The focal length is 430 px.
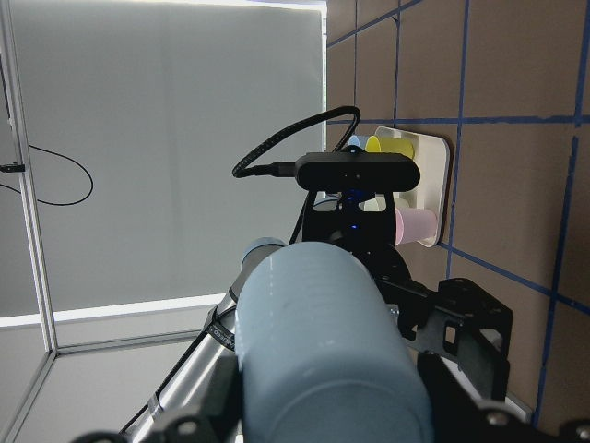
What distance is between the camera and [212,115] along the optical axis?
222.4cm

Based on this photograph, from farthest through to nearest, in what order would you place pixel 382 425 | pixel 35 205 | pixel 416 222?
1. pixel 35 205
2. pixel 416 222
3. pixel 382 425

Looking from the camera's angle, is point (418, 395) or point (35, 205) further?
point (35, 205)

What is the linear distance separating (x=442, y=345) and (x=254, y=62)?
2.188 meters

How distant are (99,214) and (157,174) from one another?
1.173ft

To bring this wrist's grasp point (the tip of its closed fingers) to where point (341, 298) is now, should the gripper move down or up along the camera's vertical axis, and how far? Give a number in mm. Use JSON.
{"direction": "up", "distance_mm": 31}

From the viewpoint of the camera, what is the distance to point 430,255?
891mm

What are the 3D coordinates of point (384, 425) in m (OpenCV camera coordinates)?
(0.024, 0.057, 0.119)

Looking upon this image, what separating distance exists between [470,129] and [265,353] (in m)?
0.710

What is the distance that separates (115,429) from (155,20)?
5.818 ft

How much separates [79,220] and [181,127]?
0.698 m

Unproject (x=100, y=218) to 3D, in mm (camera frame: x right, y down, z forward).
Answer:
(-1008, -17, 2207)

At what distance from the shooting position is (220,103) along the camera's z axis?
7.289ft

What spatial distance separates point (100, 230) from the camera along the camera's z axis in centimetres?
222.2

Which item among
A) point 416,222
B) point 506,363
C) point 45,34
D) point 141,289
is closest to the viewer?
point 506,363

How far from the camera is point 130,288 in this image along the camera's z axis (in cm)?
233.8

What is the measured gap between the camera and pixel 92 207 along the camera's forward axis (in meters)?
2.186

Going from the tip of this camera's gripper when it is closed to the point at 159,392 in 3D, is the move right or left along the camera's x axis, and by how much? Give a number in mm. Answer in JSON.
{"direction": "left", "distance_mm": 213}

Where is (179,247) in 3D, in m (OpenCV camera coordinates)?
(-0.643, 0.143, 2.347)

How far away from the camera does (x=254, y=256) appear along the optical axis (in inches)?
23.47

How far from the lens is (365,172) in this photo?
0.302m

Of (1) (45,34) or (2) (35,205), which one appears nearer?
(2) (35,205)

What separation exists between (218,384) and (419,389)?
0.198 feet

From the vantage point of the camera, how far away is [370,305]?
15.3cm

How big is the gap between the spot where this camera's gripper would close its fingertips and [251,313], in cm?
3.7

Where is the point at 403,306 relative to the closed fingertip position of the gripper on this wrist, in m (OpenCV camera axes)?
(0.051, -0.007, 0.094)

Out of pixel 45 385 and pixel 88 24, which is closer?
pixel 45 385
